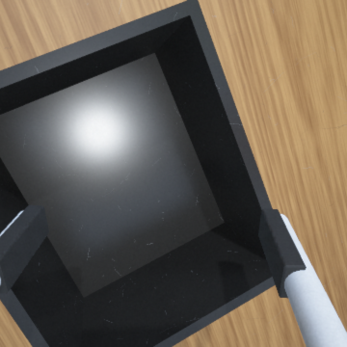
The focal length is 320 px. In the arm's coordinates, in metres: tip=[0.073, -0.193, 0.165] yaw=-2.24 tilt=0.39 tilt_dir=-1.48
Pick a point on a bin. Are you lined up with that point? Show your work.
Bin: at (103, 182)
Where the gripper would land: (127, 177)
Offset right in the picture ≈ -0.017 m
Offset up in the picture ≈ -0.003 m
Picture right, in the arm's axes = (cos(yaw), sin(yaw)) = (cos(-2.24), sin(-2.24)) = (-0.620, -0.784)
Picture up, in the arm's axes = (-sin(yaw), cos(yaw)) = (0.784, -0.620)
Move = offset right × picture right + offset up × picture up = -0.017 × (-0.620, -0.784) + (-0.003) × (0.784, -0.620) = (0.008, 0.015) m
New position = tip + move = (0.073, -0.193) + (0.008, 0.015) = (0.081, -0.178) m
Distance to move = √(0.008² + 0.015²) = 0.017 m
Lined up (within 0.02 m)? 0.017 < 0.02, so yes
